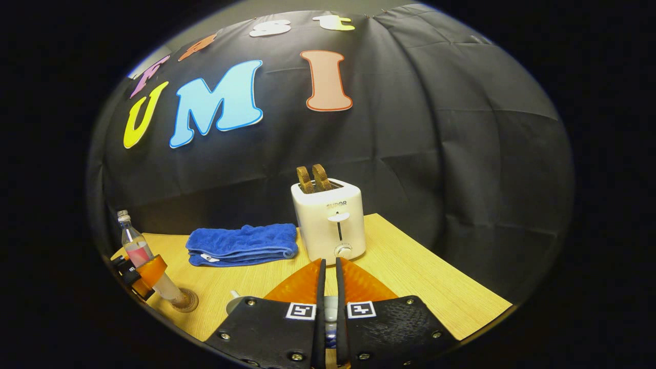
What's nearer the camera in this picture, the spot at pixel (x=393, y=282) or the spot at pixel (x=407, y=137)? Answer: spot at pixel (x=393, y=282)
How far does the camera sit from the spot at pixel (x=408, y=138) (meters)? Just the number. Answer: 0.483
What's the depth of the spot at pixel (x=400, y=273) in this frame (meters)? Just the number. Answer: 0.240
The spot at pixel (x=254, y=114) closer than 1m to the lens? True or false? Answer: true
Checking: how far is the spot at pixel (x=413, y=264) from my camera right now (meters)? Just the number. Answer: 0.258
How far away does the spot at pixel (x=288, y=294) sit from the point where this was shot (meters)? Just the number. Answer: 0.082
